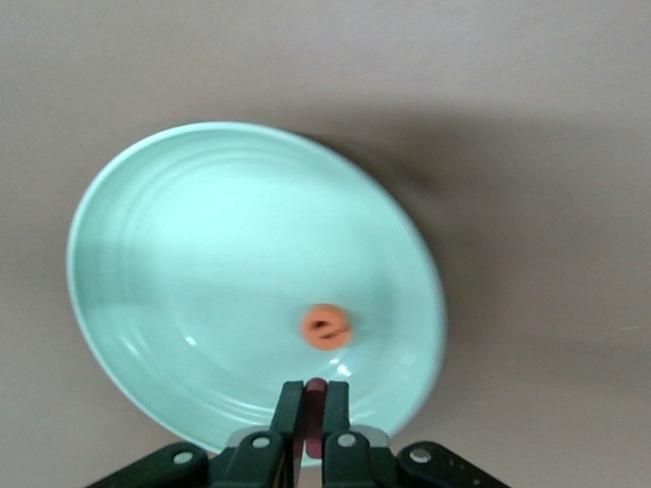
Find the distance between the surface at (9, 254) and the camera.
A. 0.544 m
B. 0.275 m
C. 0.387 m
B
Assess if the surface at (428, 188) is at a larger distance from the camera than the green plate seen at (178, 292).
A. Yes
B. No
B
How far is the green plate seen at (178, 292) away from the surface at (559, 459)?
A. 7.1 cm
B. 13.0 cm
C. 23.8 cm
C
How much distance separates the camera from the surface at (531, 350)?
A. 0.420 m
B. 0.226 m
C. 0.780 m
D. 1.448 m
B
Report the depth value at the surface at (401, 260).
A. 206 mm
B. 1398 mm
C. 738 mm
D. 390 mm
A
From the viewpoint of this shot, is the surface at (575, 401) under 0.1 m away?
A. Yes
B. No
B
